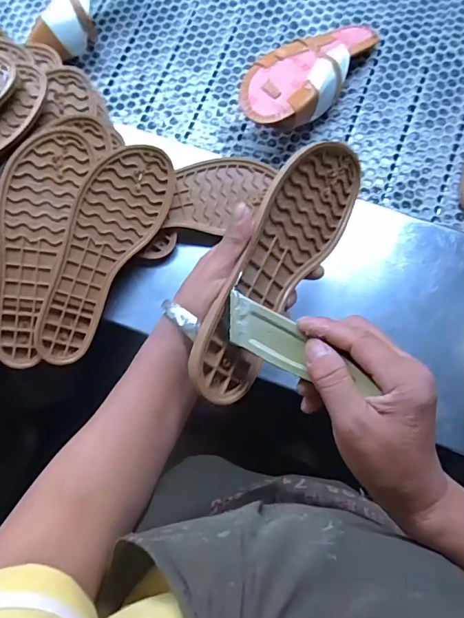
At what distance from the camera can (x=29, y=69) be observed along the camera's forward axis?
1.530 feet

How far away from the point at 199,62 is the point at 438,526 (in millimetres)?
592

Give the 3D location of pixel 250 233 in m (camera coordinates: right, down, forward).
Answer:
(0.014, -0.057, 0.339)

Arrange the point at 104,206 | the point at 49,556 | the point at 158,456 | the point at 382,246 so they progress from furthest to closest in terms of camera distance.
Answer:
the point at 382,246
the point at 104,206
the point at 158,456
the point at 49,556

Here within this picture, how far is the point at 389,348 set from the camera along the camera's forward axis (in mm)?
265

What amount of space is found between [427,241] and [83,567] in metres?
0.46

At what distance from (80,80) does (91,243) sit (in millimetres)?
188

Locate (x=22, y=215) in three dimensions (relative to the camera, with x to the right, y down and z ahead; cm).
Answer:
(-21.5, -9.7, 46.0)

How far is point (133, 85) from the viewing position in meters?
0.60

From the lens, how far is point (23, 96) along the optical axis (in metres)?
0.47

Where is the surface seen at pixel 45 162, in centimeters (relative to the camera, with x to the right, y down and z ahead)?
(-19.2, -15.1, 46.0)

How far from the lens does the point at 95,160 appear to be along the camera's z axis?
47.0cm

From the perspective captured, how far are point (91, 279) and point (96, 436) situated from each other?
8.55 inches

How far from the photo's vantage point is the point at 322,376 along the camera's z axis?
265 mm

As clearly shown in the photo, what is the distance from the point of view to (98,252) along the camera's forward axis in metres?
0.48

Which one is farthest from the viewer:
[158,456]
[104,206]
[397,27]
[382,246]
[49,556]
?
[397,27]

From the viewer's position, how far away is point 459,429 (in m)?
0.47

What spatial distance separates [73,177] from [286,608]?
428 mm

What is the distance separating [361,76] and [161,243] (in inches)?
13.51

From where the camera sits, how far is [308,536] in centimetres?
26.0

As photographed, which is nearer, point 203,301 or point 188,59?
point 203,301

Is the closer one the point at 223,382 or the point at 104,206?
the point at 223,382

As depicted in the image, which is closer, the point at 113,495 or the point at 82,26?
the point at 113,495
